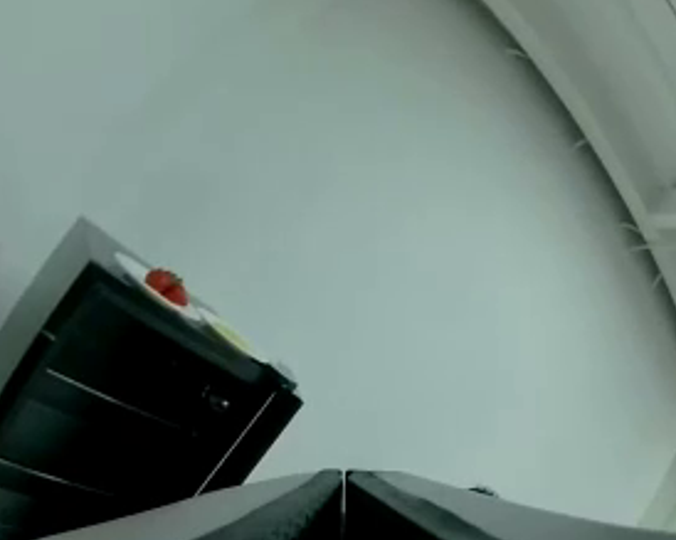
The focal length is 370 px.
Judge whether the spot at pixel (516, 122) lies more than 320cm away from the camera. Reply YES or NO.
NO
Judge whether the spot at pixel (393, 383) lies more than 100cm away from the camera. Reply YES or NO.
YES
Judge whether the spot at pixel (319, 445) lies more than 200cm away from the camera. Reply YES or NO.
NO
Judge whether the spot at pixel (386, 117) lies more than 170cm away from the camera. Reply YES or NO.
NO
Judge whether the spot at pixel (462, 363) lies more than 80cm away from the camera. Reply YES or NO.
YES
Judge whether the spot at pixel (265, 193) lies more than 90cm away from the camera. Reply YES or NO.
YES
